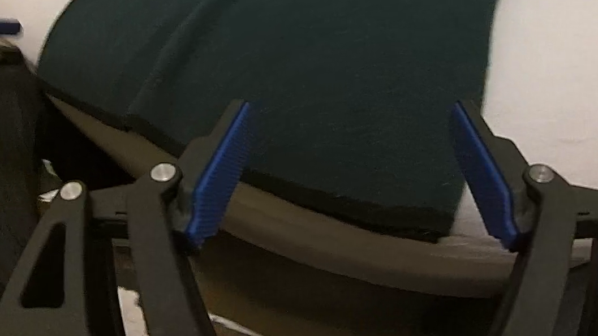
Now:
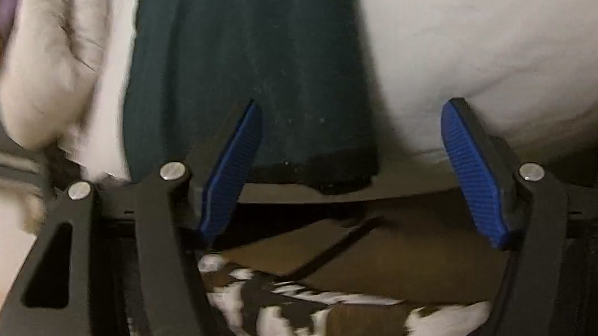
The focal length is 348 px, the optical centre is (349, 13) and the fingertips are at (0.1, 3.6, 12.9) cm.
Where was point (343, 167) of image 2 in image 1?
[431, 221]
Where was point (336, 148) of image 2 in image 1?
[421, 204]
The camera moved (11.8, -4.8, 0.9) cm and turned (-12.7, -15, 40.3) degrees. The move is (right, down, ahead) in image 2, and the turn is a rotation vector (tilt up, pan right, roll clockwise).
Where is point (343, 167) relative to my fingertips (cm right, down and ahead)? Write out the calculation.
Same point in image 1: (431, 221)
Lens distortion: too large to triangulate
Depth by eye ≈ 11.9 cm
Right of the camera ≈ -0.2 cm
Down from the camera ≈ 5.7 cm
Offset = (right, down, depth) - fingertips = (-0.2, 5.7, 11.9) - (0.1, 3.6, 12.9) = (-0.3, 2.1, -1.0) cm
Between the fingers? maybe
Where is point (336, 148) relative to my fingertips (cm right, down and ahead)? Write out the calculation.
Same point in image 1: (421, 204)
Lens distortion: too large to triangulate
Depth by eye ≈ 12.2 cm
Right of the camera ≈ -0.5 cm
Down from the camera ≈ 5.0 cm
Offset = (right, down, depth) - fingertips = (-0.5, 5.0, 12.2) - (0.1, 3.6, 12.9) = (-0.6, 1.4, -0.7) cm
Between the fingers? maybe
